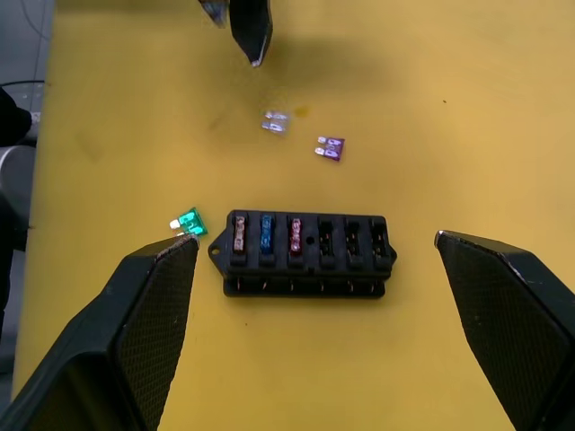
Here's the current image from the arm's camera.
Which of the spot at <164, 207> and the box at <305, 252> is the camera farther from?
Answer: spot at <164, 207>
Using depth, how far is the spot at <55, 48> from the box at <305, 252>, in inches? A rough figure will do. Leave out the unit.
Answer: 10
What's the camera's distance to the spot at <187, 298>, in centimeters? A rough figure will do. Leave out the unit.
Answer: 9
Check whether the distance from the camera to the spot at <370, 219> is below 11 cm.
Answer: no
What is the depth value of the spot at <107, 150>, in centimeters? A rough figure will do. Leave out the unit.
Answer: 23
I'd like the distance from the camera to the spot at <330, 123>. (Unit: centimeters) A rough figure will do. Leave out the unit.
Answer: 26
